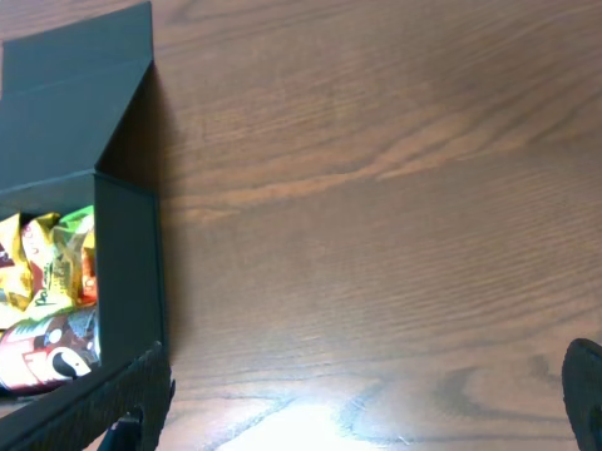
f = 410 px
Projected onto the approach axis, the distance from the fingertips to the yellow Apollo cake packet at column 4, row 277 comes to 25.6 cm.
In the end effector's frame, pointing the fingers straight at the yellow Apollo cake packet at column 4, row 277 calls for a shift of 34.4 cm left and 13.7 cm down.
